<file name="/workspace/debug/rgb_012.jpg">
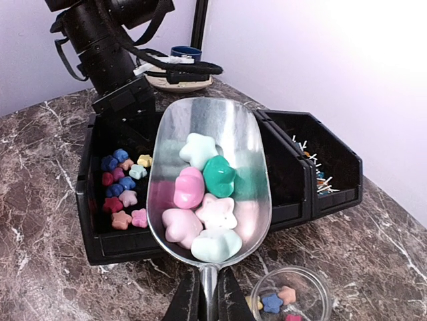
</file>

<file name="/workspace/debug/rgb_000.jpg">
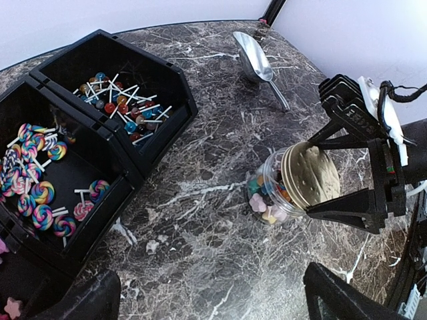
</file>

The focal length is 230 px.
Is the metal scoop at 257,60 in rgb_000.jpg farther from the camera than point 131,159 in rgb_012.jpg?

Yes

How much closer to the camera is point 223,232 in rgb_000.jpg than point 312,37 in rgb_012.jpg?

204 mm

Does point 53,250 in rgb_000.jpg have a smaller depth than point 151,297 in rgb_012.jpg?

Yes

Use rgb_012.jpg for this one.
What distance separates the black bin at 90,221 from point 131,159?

Approx. 156 mm

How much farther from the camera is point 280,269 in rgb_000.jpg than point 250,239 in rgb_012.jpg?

154 mm

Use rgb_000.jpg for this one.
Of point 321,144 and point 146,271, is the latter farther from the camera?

No

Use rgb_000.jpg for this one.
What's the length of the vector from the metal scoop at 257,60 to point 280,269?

Approx. 340 mm

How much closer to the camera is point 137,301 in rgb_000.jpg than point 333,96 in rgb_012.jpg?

287 mm

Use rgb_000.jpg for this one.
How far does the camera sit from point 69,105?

Approx. 188 mm

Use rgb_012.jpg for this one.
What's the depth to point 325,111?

Approx. 511 mm

